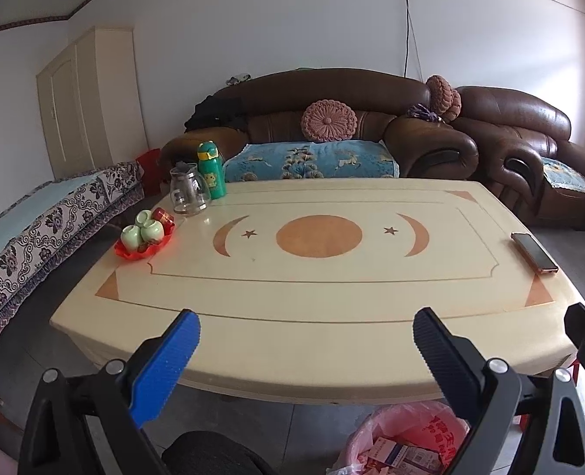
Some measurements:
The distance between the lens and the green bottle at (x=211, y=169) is 0.852 m.
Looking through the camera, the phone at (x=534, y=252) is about 0.450 m away.
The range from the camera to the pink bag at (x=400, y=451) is 0.426 m.
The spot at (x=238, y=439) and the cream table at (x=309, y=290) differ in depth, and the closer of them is the cream table at (x=309, y=290).
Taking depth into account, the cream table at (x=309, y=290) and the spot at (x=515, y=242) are 0.563 m apart.
